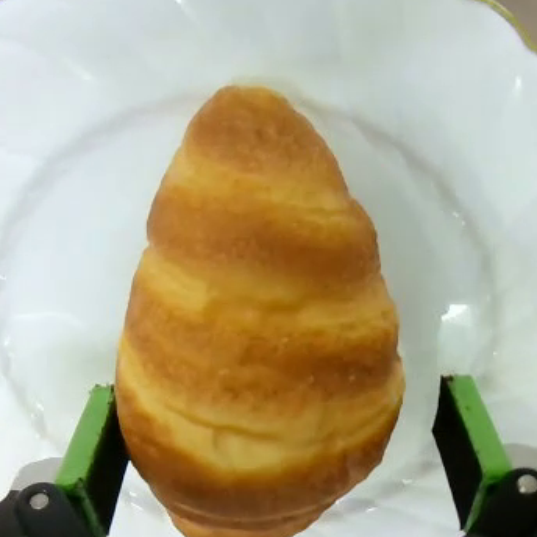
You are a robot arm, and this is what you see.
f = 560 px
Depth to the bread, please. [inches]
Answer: approx. 4.2 inches
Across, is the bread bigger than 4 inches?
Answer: no
